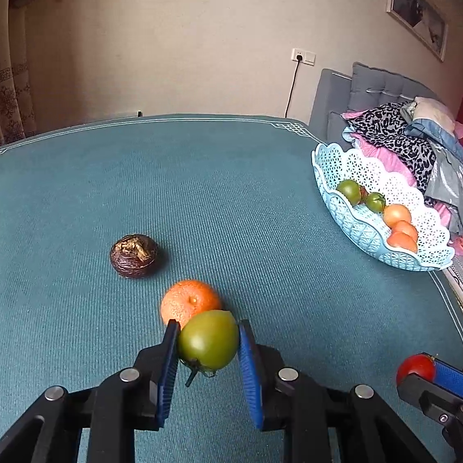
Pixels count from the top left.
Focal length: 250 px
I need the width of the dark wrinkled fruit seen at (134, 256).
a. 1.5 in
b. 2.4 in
a
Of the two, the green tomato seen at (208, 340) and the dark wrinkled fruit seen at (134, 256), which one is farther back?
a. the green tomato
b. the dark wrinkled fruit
b
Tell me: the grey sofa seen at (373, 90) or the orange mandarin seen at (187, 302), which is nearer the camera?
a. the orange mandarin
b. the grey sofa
a
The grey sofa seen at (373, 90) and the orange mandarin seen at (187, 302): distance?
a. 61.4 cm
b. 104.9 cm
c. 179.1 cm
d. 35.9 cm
c
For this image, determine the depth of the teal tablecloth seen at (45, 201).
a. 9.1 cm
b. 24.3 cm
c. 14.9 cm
b
